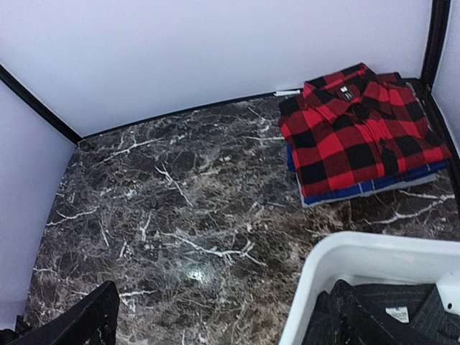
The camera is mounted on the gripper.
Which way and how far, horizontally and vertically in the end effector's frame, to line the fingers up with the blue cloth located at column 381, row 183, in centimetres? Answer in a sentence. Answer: The alignment correction needed for the blue cloth located at column 381, row 183 in the gripper frame is 24.4 centimeters to the right and 7.0 centimeters down.
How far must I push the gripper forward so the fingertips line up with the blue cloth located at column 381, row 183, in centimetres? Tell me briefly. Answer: 22.9 centimeters along the approach axis.
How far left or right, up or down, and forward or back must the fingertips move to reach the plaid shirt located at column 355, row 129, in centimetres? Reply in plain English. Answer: Approximately 20.5 centimeters to the right, 0.1 centimeters up and 28.0 centimeters forward.
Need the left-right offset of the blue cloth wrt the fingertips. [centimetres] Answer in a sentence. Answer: I'd say 24.4 centimeters to the right.
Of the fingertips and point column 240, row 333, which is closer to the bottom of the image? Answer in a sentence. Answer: Point column 240, row 333 is closer to the bottom edge than the fingertips.
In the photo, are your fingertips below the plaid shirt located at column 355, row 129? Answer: Yes.
